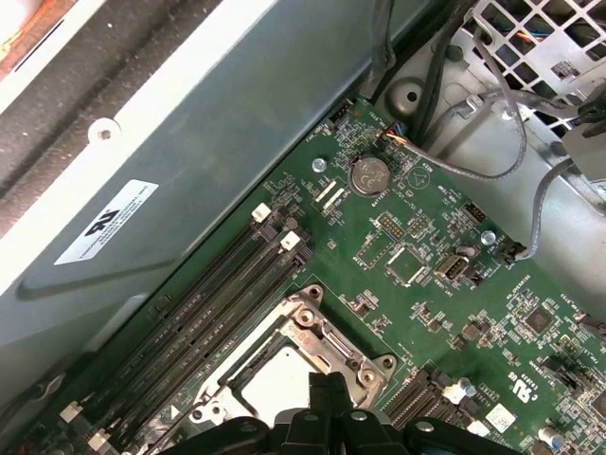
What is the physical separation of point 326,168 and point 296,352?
0.100 metres

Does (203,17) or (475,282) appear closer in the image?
(203,17)

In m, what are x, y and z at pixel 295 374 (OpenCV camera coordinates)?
(-0.004, 0.076, 0.198)

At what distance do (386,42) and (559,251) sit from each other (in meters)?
0.166

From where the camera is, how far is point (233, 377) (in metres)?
0.200

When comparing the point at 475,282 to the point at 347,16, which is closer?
the point at 347,16

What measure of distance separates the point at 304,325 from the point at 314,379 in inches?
2.41

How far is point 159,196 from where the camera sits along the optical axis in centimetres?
11.3

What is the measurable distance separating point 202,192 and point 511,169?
0.485ft

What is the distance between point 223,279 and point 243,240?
24mm

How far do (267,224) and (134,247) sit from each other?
70 mm

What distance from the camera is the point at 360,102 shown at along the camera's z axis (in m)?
0.206

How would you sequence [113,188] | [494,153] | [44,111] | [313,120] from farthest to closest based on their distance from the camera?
[494,153]
[313,120]
[113,188]
[44,111]

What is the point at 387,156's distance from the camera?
0.675 ft

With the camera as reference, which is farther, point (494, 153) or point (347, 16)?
point (494, 153)

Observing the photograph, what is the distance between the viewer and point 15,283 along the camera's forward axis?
0.202 ft

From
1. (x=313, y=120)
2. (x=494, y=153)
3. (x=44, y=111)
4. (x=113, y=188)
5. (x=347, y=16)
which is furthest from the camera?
(x=494, y=153)

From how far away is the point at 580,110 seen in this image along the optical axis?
0.494 feet

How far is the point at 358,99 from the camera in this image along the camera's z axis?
0.206 metres

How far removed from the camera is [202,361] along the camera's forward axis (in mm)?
204

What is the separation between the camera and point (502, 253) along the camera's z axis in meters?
0.202

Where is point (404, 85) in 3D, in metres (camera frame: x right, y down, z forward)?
(0.060, -0.086, 0.220)

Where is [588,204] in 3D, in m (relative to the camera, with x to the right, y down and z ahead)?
(0.168, -0.016, 0.218)
